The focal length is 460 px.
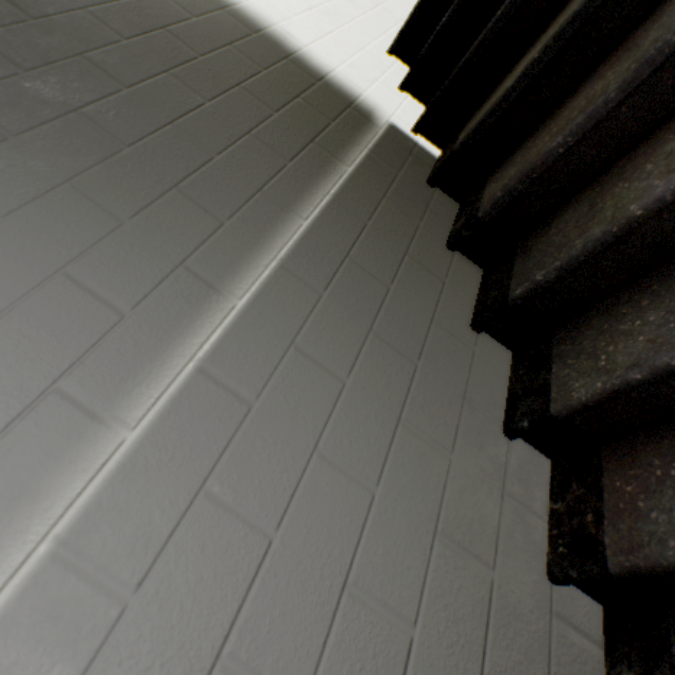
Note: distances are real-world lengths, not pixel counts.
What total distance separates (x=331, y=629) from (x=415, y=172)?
159cm

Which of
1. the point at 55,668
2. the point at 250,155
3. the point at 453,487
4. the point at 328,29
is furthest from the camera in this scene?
the point at 328,29

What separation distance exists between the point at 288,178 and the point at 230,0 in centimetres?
107

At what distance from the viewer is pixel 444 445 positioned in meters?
1.24

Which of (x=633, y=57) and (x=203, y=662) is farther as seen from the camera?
(x=633, y=57)

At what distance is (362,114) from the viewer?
1.91 metres

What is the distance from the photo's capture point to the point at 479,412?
136 cm

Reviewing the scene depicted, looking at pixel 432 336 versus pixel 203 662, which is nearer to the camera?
pixel 203 662

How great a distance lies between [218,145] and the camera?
1.37m

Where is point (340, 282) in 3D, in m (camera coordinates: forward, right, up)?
(1.34, 0.01, 0.17)

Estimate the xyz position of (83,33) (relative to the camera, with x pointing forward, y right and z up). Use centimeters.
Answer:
(131, -79, 95)

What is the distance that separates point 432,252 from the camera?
1650 mm

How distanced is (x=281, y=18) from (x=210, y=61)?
68 centimetres

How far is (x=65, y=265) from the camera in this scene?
952 mm

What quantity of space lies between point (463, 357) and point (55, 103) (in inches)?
53.4

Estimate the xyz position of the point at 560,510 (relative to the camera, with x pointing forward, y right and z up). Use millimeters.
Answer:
(1277, 570, -438)

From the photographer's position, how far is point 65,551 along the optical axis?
746 millimetres

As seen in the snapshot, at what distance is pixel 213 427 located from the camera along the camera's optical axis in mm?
955

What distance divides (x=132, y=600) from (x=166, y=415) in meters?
0.30

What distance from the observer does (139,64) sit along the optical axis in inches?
53.9

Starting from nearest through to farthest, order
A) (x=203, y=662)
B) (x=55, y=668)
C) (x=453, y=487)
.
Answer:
(x=55, y=668) < (x=203, y=662) < (x=453, y=487)

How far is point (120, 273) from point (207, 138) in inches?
23.6
